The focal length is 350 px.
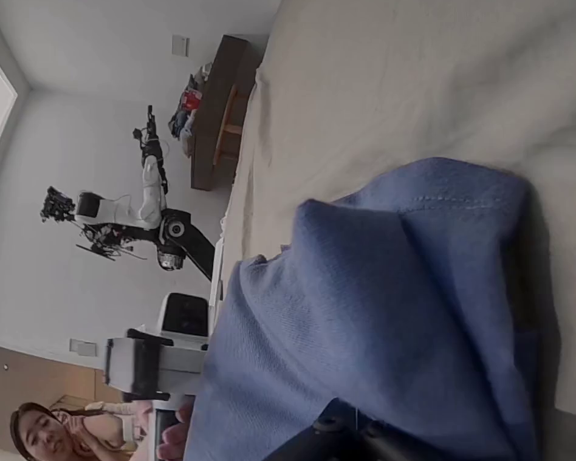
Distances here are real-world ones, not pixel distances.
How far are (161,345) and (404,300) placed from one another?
0.20 m

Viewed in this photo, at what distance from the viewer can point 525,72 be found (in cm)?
7.6

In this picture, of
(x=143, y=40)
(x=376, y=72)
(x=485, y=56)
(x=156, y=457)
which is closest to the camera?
(x=485, y=56)

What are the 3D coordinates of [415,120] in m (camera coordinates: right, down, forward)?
(0.051, -0.047, 0.133)

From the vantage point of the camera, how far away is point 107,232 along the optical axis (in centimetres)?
164.3

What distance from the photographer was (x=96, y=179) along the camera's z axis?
2.28 m

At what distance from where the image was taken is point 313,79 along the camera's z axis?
0.33 m

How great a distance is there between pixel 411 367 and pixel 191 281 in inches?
94.24

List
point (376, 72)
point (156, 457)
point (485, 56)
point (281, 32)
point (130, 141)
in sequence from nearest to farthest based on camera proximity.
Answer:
point (485, 56) → point (376, 72) → point (156, 457) → point (281, 32) → point (130, 141)

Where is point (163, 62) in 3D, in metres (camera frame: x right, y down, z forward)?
(-0.816, -1.045, 1.960)

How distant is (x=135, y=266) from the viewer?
7.479ft

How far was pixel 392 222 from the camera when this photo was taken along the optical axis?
96 millimetres

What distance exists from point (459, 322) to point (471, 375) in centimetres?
1.5

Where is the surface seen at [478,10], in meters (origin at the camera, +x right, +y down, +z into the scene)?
(0.065, -0.084, 0.097)

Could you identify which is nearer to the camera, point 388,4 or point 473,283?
point 473,283

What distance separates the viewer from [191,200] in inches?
97.59

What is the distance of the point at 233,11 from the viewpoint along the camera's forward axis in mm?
1531

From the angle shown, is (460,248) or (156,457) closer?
(460,248)

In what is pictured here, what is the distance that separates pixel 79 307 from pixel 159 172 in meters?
1.27

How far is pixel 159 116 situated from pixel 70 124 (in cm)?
70.9

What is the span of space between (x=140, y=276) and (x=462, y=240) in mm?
2463

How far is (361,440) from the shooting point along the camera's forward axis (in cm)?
8.0

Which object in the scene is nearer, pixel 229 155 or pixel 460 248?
pixel 460 248
